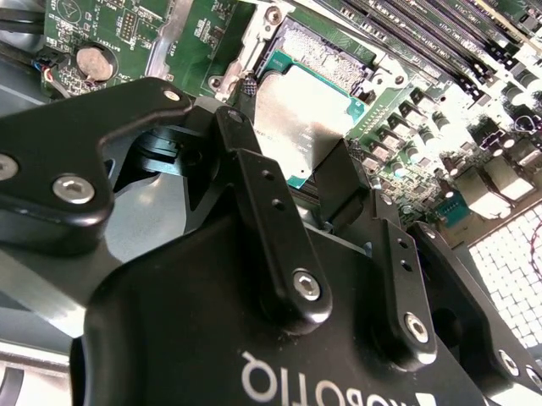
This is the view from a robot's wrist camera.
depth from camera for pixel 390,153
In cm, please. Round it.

23 centimetres

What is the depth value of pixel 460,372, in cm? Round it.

8 centimetres

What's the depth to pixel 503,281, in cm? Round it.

21 centimetres

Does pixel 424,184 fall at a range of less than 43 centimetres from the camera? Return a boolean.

true

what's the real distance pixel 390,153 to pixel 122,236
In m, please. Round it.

0.18 metres

